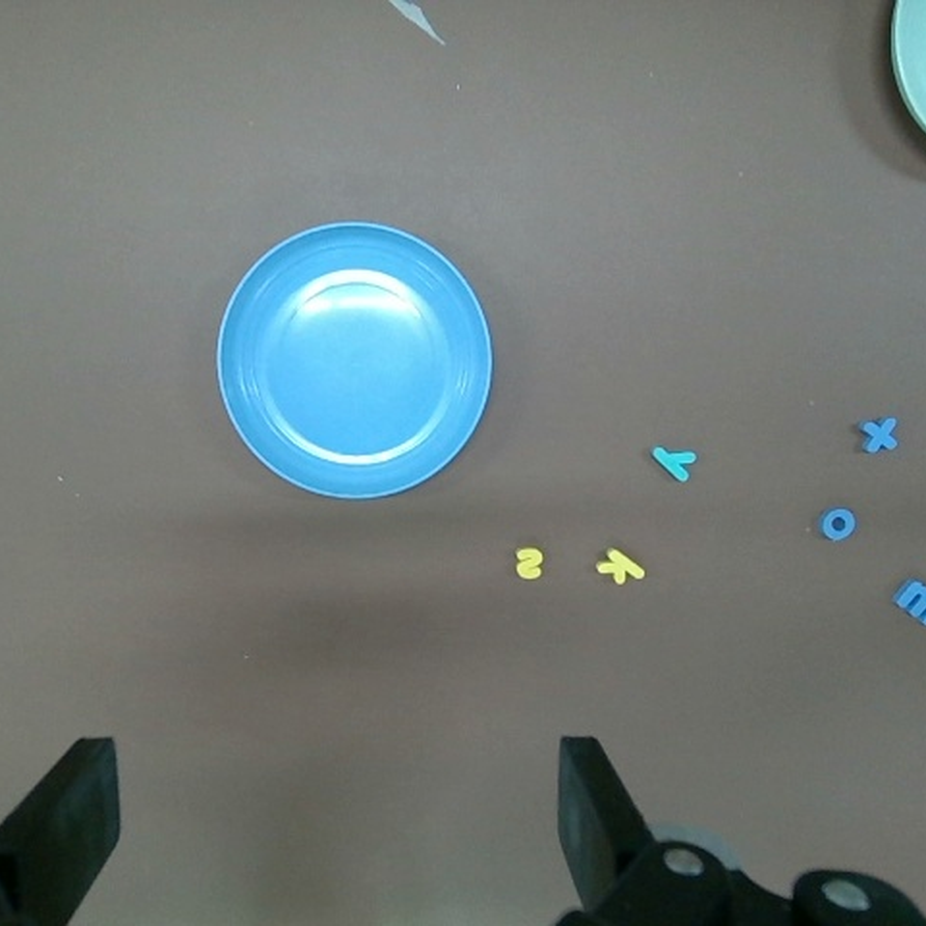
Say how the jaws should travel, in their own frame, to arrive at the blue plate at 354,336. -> Left: 15mm / up: 127mm / forward: 401mm.
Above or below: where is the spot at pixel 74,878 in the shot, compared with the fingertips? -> Below.
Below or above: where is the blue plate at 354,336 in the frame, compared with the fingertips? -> Above.
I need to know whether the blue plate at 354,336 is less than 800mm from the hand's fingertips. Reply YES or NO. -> YES.
